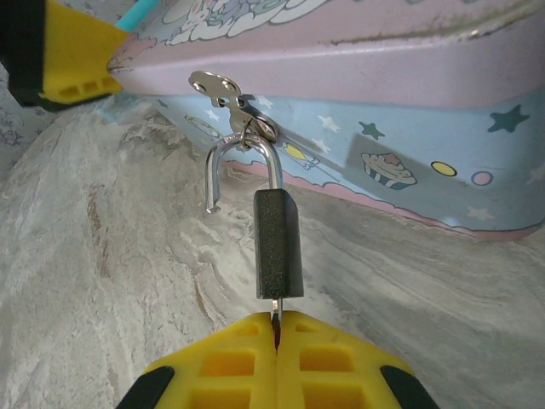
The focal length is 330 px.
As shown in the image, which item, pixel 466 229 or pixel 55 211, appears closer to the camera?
pixel 466 229

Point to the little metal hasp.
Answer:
[223, 89]

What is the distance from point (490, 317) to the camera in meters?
0.09

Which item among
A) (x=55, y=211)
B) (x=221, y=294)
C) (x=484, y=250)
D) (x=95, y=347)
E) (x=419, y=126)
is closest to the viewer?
(x=419, y=126)

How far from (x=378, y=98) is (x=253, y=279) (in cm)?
9.5

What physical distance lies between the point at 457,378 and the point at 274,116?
0.09 metres

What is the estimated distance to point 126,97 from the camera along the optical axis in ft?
1.22

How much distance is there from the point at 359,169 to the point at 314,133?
0.02 m

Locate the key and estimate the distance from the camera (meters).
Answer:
(275, 308), 0.087 meters

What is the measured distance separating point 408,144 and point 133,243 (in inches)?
7.00

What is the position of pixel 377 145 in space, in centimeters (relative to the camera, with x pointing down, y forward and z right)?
(-1.5, 8.6, 2.7)

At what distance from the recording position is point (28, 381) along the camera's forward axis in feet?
0.62

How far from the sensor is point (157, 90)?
0.14m

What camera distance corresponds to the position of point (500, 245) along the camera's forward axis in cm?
9.8

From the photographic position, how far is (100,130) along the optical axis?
0.36m

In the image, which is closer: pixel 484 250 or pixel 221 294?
pixel 484 250

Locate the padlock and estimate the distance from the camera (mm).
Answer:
[279,243], 85 mm

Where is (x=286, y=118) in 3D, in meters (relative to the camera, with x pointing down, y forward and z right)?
(-0.026, 0.100, 0.004)

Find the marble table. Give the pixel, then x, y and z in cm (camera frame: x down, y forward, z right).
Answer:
(102, 256), at (3.4, 21.7, -11.3)

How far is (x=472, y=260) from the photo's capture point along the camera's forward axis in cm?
10.0

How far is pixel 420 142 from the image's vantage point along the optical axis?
75 mm

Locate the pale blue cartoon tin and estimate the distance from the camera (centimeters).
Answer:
(409, 136), 7.6 centimeters
